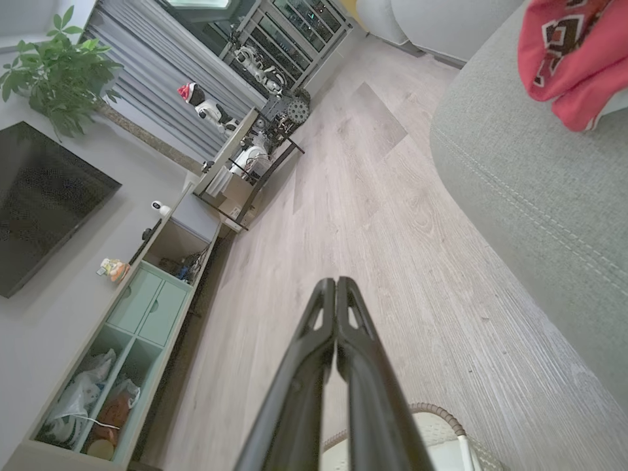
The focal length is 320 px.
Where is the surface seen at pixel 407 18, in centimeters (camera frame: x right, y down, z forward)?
(35.5, -82.6, 121.2)

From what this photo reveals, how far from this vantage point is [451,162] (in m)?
0.485

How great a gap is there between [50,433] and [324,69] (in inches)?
144.79

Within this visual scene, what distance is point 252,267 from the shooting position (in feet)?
6.215

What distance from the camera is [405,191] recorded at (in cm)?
106.7

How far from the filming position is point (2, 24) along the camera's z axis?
9.397 feet

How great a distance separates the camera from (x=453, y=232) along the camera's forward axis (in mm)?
785

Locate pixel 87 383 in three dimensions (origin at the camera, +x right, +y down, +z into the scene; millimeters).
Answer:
(-983, 642, 1454)

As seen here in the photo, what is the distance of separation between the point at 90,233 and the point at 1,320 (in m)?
0.744

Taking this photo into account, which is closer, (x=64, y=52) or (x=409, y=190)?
(x=409, y=190)

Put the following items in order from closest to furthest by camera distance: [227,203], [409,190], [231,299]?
[409,190], [231,299], [227,203]

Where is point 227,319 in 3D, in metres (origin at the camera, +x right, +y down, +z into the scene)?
(-0.449, 0.445, 1.745)

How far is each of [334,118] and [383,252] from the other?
1668mm

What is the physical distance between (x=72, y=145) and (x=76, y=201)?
68.1 centimetres

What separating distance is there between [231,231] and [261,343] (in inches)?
70.91

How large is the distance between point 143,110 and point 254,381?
11.413 feet

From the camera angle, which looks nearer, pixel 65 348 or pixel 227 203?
pixel 65 348

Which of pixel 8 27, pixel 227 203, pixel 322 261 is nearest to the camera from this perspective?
pixel 322 261

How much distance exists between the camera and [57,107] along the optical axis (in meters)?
2.674

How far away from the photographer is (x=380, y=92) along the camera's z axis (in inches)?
73.04

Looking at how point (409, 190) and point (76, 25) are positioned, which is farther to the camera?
point (76, 25)

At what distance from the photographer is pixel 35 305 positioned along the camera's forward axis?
1.726m

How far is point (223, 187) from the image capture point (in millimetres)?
2554
